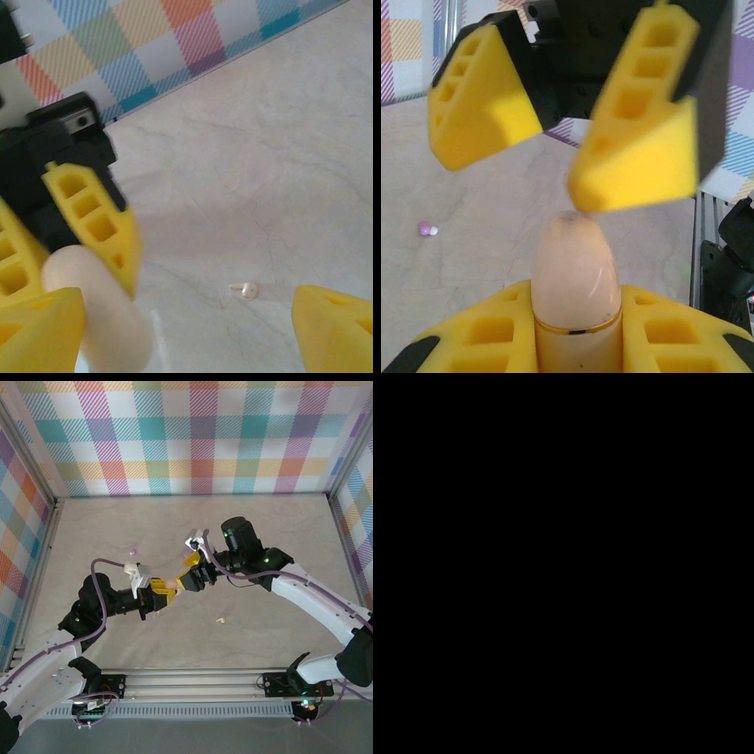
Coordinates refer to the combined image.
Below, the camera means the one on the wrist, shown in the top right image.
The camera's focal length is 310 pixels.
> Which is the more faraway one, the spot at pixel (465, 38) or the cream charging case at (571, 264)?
the spot at pixel (465, 38)
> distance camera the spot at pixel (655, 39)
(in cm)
9.0 centimetres
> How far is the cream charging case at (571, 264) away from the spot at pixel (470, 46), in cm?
11.4 centimetres
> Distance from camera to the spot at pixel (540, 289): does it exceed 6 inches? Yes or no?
no
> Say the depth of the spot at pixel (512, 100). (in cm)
14.6 centimetres
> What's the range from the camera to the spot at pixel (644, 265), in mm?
474 millimetres
